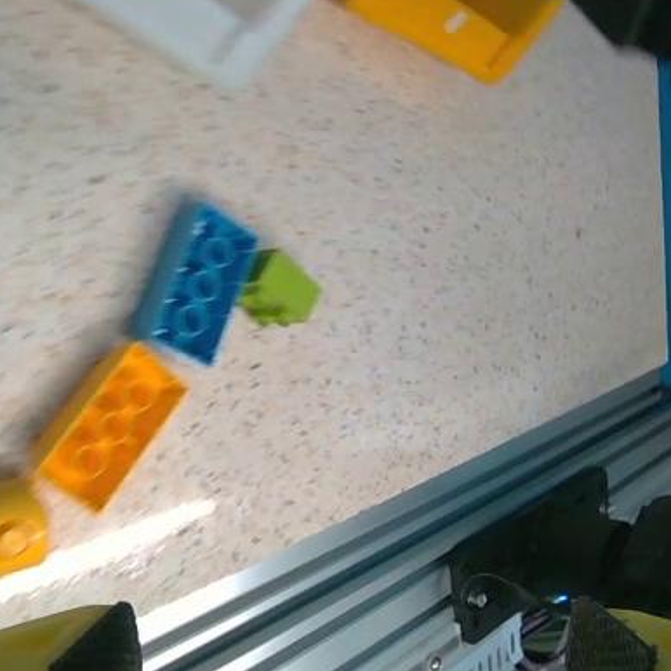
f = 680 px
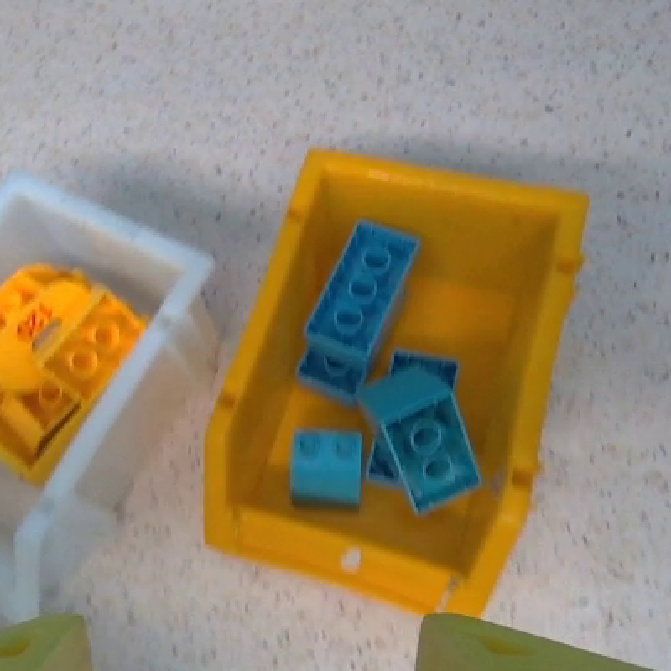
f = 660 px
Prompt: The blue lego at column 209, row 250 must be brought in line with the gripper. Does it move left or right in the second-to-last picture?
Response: right

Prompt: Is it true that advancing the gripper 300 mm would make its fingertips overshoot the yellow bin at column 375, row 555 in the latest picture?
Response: Yes.

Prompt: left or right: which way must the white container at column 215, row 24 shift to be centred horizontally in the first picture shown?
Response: right

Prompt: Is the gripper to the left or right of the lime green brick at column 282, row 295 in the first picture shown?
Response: right

